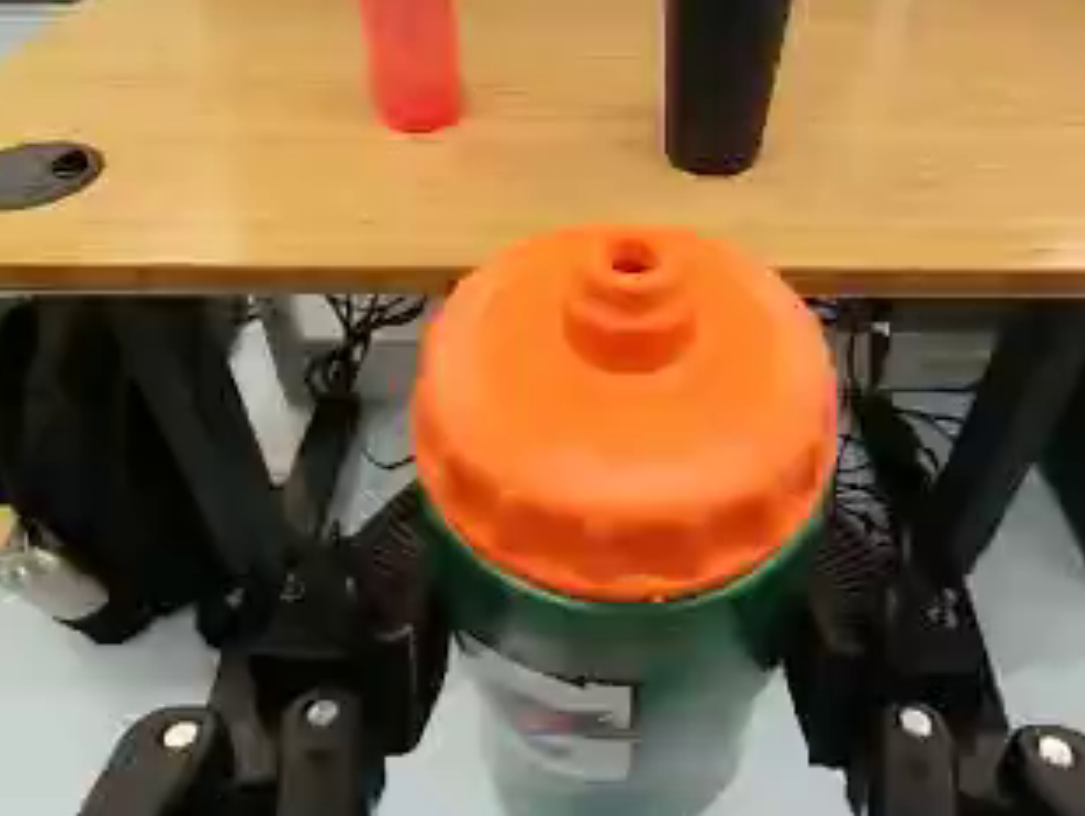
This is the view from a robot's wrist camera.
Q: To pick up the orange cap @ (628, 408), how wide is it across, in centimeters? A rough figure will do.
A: around 6 cm
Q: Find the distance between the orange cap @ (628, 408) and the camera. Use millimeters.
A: around 119 mm
